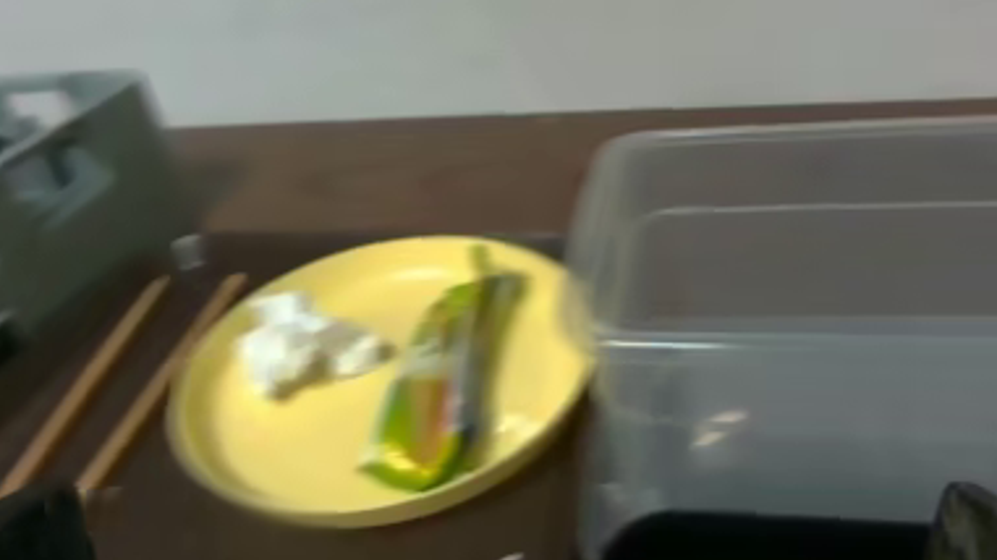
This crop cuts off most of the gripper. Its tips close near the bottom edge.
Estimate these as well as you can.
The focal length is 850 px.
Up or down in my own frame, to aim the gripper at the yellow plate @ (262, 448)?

To aim directly at the yellow plate @ (262, 448), the end effector must shift, in its own frame, down.

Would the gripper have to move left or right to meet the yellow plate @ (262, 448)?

Relative to the gripper, the yellow plate @ (262, 448) is on the left.

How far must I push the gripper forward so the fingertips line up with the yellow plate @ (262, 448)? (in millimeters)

Only counting the approach direction, the yellow plate @ (262, 448) is forward of the fingertip plane by 215 mm.

